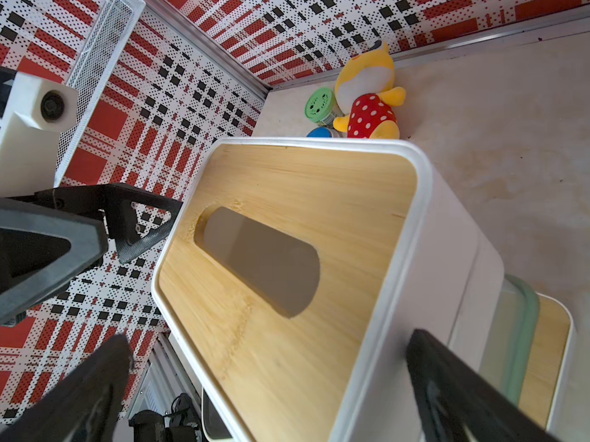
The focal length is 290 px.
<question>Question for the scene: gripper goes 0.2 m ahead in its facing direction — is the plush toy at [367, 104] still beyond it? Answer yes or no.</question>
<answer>Yes</answer>
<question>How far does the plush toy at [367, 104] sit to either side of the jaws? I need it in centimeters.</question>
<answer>16.7 cm right, approximately.</answer>
